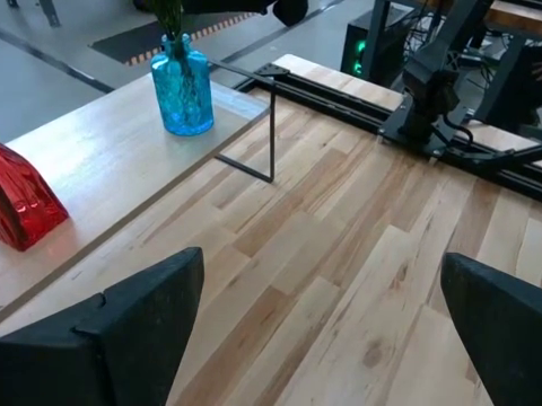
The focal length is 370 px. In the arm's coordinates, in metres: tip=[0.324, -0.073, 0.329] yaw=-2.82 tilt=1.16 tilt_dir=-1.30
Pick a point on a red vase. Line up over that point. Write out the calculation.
Red vase: pixel (17, 209)
Where the gripper would land: below the image
Gap right in the image: about -0.230 m
Gap up in the image: about 0.152 m
Image right, in the arm's axes = (cos(yaw), sin(yaw)) = (cos(-2.82), sin(-2.82)) = (-0.949, -0.316)
Image up, in the arm's axes = (-sin(yaw), cos(yaw)) = (0.316, -0.949)
Move = gap right * image right + gap up * image up = -0.230 * (-0.949, -0.316) + 0.152 * (0.316, -0.949) = (0.266, -0.072) m
Goal = tip + move = (0.324, -0.073) + (0.266, -0.072) = (0.590, -0.145) m
Length of the move = sqrt(0.266^2 + (-0.072)^2) = 0.276 m
Lined up before moving (within 0.02 m)? 0.276 >= 0.02, so no
